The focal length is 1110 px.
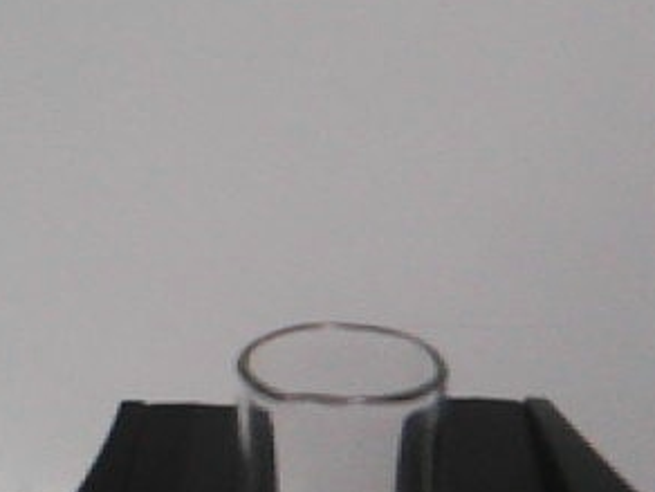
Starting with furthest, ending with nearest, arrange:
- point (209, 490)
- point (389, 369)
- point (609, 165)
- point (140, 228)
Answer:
point (140, 228)
point (609, 165)
point (389, 369)
point (209, 490)

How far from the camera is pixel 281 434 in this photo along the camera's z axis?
110 millimetres

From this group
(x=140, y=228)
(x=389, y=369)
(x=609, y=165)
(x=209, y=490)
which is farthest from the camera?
(x=140, y=228)

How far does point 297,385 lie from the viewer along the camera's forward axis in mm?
113

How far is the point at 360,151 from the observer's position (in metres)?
0.63

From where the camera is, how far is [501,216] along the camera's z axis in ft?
2.04

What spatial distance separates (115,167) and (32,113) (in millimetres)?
58

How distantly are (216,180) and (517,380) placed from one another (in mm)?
206

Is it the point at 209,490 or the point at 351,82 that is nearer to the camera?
the point at 209,490

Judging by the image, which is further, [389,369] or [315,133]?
[315,133]

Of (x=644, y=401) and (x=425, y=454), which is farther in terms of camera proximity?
(x=644, y=401)

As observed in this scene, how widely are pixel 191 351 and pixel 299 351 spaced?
0.55 meters

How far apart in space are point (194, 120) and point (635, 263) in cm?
26.1

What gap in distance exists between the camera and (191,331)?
0.66 m

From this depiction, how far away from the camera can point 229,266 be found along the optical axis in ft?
2.13

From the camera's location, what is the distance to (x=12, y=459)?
69.0 cm

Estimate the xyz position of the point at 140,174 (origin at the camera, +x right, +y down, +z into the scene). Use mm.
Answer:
(-109, -42, 647)

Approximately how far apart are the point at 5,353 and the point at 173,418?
59.9 centimetres

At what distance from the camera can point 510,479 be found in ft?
0.33

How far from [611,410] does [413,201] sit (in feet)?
0.53

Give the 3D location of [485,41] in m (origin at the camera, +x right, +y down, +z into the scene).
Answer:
(0.087, -0.113, 0.607)

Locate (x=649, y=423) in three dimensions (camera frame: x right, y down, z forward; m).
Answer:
(0.180, 0.099, 0.631)

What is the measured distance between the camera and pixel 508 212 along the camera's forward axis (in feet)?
2.04
